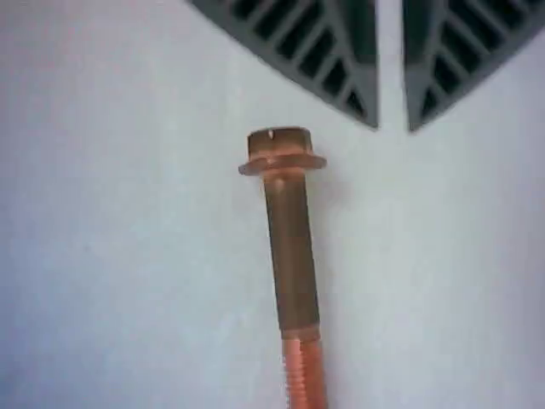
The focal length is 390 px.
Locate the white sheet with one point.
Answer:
[103, 256]

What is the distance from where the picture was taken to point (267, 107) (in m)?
0.192

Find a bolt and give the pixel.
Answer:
(289, 256)

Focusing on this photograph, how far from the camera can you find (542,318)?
205 mm

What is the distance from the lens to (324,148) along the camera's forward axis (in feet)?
0.636

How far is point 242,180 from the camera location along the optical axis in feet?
0.651
